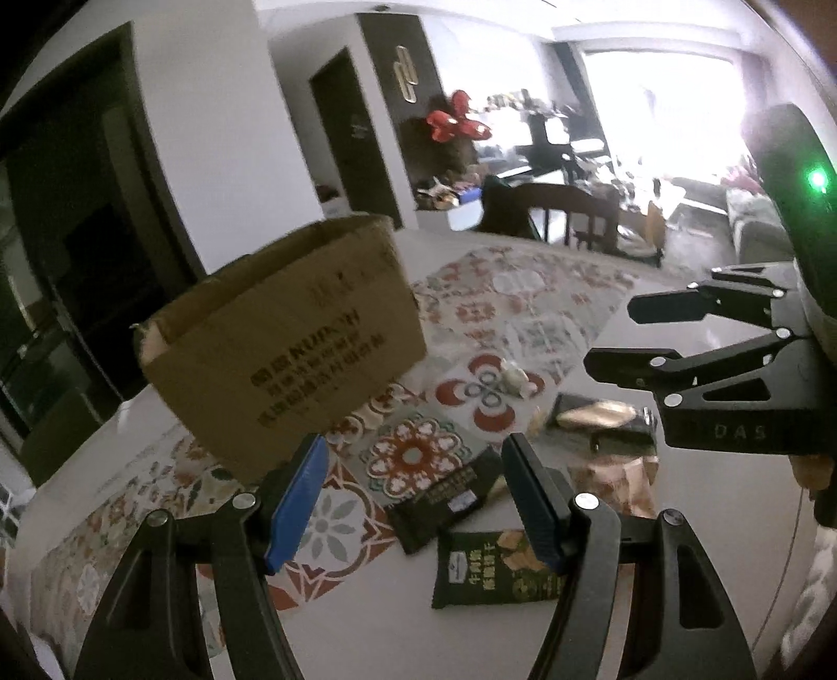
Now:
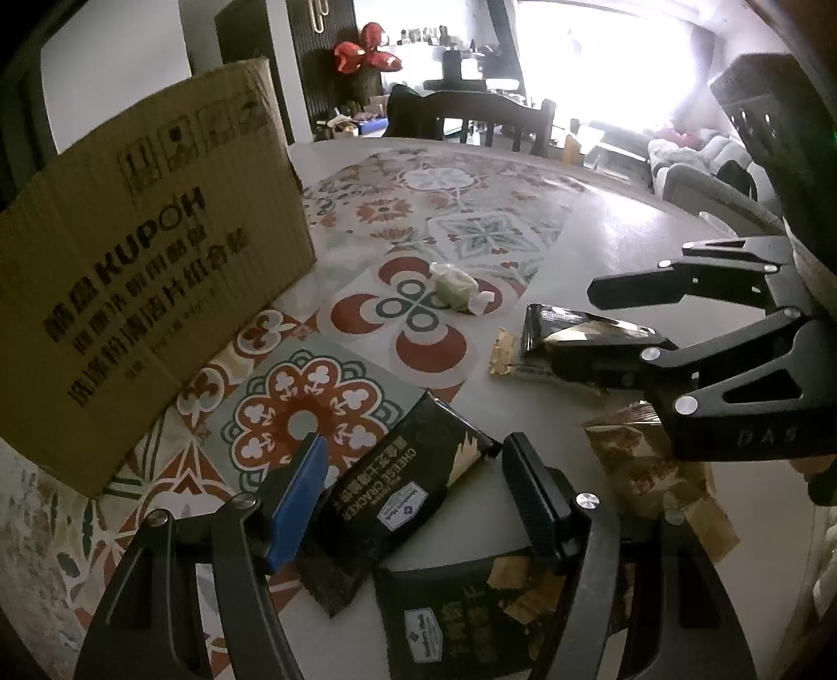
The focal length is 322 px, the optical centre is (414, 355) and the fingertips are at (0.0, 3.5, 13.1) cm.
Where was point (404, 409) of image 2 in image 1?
[472, 451]
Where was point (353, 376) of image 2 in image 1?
[446, 431]
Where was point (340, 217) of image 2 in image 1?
[443, 316]
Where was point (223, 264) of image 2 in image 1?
[367, 354]
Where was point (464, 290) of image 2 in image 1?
[518, 382]
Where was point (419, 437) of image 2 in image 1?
[479, 467]
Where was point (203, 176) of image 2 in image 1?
[358, 301]
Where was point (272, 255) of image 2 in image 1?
[398, 350]
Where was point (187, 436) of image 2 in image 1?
[333, 456]
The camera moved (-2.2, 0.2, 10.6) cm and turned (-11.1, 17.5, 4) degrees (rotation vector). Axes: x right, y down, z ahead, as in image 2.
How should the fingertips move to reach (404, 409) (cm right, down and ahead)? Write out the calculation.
Match in image 1: (472, 451)
Lens distortion: too large to triangulate
Depth by eye ≈ 14.0 cm
Right of the camera = (x − centre x) × depth ÷ focal length = (404 − 414) × 14.0 ÷ 322 = -0.4 cm
Down from the camera = (y − centre y) × depth ÷ focal length = (409 − 355) × 14.0 ÷ 322 = 2.3 cm
Offset = (right, down, depth) − fingertips = (-0.4, 2.3, 14.0) − (0.0, 3.5, 13.1) = (-0.4, -1.2, 0.9) cm
Between the fingers? maybe
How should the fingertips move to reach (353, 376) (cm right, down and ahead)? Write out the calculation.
Match in image 1: (446, 431)
Lens distortion: small
Corrected for the turn = (446, 431) rotated by (11.1, -17.5, -4) degrees = (350, 369)
Parallax in y = 369 − 376 = -7 px, too small to triangulate
Depth by eye ≈ 15.4 cm
Right of the camera = (x − centre x) × depth ÷ focal length = (353 − 414) × 15.4 ÷ 322 = -2.9 cm
Down from the camera = (y − centre y) × depth ÷ focal length = (376 − 355) × 15.4 ÷ 322 = 1.0 cm
Offset = (right, down, depth) − fingertips = (-2.9, 1.0, 15.4) − (0.0, 3.5, 13.1) = (-2.9, -2.5, 2.3) cm
Between the fingers? no
